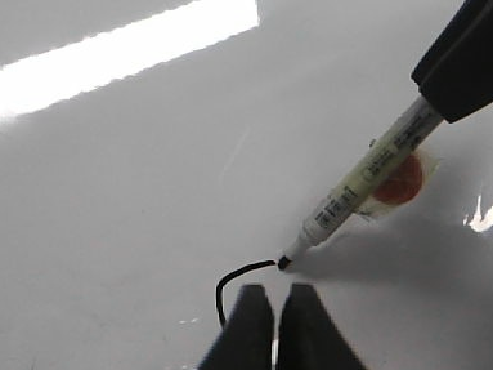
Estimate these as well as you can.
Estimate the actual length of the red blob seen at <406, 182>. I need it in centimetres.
about 2.3 cm

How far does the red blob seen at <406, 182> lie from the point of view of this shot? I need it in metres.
about 0.283 m

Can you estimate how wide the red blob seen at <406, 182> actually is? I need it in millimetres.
about 14 mm

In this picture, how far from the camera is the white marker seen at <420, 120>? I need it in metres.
about 0.264 m

